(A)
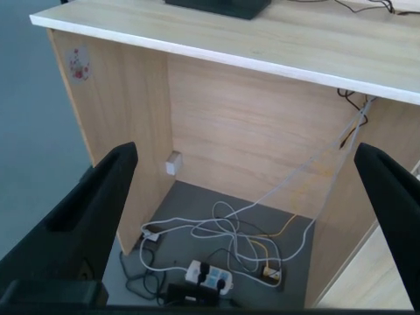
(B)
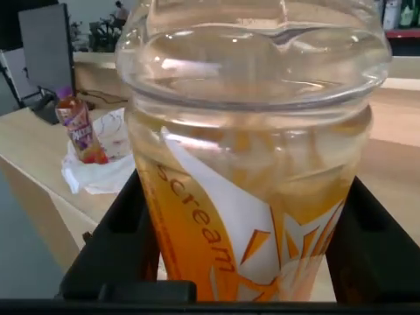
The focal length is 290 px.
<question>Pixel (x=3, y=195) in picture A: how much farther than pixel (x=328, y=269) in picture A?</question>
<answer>0.62 m</answer>
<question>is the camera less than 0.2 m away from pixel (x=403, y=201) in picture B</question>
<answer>no</answer>
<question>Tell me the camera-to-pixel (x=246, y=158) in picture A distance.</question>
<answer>1.22 m</answer>
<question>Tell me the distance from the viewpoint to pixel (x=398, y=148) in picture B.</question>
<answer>0.58 m</answer>
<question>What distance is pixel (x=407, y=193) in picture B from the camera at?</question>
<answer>0.47 m</answer>
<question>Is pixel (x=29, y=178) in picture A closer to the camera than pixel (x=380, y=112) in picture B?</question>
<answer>no</answer>
